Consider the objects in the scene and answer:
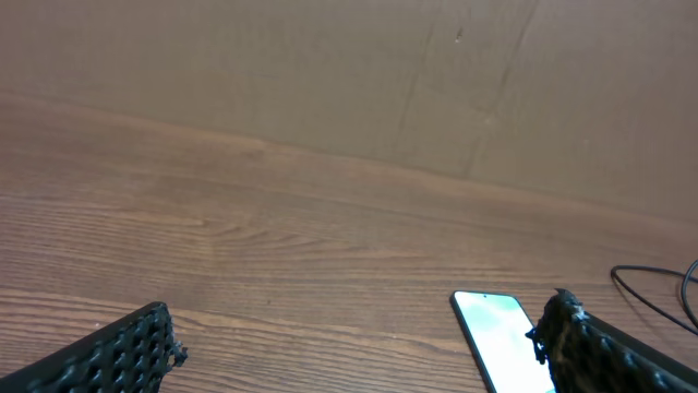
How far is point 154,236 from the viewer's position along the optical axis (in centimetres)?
34.9

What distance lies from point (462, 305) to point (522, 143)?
0.403m

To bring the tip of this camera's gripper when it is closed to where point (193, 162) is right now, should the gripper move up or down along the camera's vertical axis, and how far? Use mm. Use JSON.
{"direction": "up", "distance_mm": 83}

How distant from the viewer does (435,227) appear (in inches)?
19.04

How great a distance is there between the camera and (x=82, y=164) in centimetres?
42.7

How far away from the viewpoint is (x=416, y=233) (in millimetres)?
462

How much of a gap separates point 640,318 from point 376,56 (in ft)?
1.612

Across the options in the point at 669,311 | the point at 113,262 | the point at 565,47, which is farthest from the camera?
the point at 565,47

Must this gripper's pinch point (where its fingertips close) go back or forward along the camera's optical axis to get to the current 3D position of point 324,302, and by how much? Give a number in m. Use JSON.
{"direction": "forward", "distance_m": 0.230}

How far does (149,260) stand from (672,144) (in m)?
0.862

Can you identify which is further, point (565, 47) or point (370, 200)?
point (565, 47)

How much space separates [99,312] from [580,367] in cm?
31.0

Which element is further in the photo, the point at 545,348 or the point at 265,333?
the point at 265,333

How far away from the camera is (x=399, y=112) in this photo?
600mm

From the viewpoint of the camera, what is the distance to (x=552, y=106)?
0.607m

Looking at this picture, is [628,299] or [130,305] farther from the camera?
[628,299]

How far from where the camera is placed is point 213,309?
29.2cm

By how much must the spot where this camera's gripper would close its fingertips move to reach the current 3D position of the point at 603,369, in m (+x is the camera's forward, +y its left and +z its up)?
(-0.024, -0.053, -0.001)

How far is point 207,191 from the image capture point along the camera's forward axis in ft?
1.430

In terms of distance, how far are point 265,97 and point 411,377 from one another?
0.466 metres

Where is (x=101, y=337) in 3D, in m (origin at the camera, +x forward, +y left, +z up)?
(0.069, 0.049, -0.028)

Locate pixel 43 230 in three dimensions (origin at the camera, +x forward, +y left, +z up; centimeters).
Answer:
(32.2, 28.2, -3.0)

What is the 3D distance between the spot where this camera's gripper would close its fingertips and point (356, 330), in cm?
22.6

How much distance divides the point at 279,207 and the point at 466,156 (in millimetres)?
371

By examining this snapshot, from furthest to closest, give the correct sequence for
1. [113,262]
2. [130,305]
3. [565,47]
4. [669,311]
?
[565,47]
[669,311]
[113,262]
[130,305]

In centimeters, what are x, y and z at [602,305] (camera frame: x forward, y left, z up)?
(41.6, -30.0, -12.7)

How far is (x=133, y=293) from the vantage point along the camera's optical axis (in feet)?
0.945
